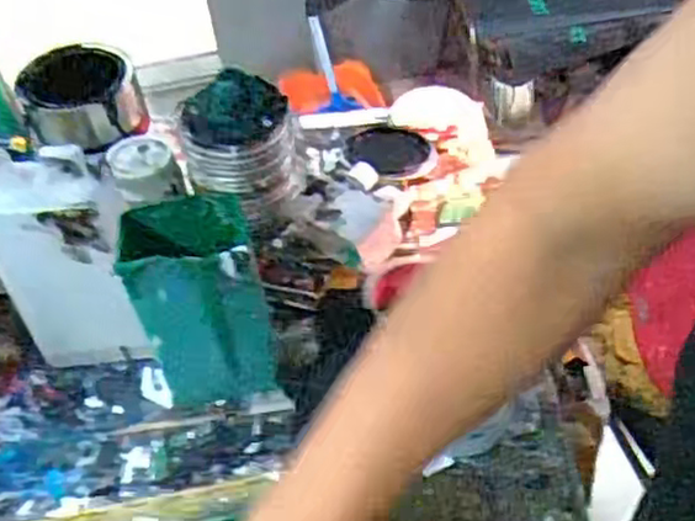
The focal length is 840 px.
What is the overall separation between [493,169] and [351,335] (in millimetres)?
338

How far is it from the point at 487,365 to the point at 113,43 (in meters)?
2.632

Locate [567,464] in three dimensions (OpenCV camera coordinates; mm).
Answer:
(186, 171, 698)

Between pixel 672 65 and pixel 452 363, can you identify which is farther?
pixel 452 363

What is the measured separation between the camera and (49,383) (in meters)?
0.792

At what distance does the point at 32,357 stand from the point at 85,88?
0.846 feet

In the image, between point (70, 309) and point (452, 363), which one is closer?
point (452, 363)

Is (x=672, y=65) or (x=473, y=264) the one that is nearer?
(x=672, y=65)

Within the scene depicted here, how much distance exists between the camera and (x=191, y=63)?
7.945 ft

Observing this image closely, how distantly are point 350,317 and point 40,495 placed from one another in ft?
0.939

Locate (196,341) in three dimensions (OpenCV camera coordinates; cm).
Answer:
(-11.6, 6.3, 69.8)

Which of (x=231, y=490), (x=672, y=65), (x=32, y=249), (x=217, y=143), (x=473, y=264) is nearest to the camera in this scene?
(x=672, y=65)

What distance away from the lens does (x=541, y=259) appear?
15.90 inches

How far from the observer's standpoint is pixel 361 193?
826 mm

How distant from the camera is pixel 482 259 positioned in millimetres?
407

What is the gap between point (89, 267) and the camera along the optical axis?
2.330 feet

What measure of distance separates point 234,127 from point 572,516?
1.499 ft

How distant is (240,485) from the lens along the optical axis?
2.042ft

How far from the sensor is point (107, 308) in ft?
2.456

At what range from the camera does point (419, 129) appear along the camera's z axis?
984 millimetres

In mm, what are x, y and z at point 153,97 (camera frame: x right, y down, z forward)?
(-523, -454, 2399)

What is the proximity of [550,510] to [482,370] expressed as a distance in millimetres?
309

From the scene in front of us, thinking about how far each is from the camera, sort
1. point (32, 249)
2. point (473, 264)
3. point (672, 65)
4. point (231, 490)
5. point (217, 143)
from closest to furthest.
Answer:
point (672, 65) → point (473, 264) → point (231, 490) → point (32, 249) → point (217, 143)
